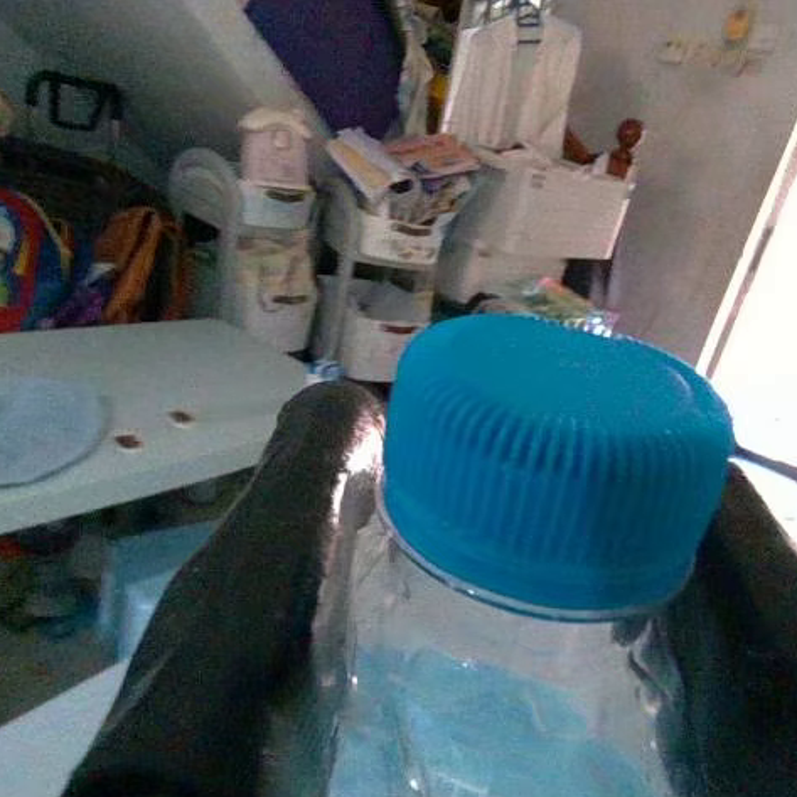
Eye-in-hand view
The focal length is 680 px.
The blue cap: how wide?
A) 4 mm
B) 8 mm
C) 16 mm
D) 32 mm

D

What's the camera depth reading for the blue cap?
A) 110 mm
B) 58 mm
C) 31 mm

B

